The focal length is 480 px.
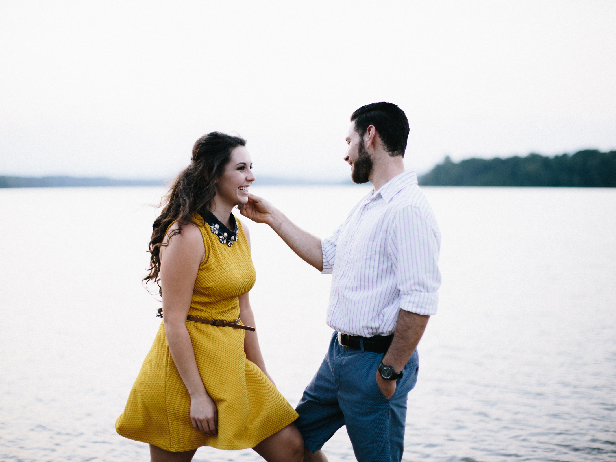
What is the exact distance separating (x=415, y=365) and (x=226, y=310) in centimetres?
109

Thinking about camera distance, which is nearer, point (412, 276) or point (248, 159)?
point (412, 276)

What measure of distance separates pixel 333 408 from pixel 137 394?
1.11 metres

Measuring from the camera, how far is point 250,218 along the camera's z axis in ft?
10.6

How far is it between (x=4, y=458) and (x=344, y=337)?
3.64 metres

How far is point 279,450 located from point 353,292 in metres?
0.99

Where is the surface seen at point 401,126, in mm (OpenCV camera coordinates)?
(517, -580, 2679)

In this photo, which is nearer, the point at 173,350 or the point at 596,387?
the point at 173,350

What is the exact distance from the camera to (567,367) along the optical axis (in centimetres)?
689

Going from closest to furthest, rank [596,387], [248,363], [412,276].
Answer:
1. [412,276]
2. [248,363]
3. [596,387]

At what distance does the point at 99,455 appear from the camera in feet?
14.5

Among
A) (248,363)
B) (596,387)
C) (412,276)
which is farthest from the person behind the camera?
(596,387)

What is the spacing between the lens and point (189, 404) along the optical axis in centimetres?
251

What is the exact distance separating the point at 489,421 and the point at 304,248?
11.3 feet

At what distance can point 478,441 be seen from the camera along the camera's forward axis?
481 centimetres

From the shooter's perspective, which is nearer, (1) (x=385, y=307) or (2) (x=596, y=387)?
(1) (x=385, y=307)

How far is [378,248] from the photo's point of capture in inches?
101

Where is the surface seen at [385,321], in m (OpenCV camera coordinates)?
(0.40, 0.47, 2.51)

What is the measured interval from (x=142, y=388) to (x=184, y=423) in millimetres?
288

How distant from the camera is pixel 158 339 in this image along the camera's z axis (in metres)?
2.64

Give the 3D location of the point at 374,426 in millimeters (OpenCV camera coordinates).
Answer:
(352, 1031, 2545)

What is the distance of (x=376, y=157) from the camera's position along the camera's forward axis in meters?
2.71

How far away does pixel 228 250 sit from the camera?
8.67 feet
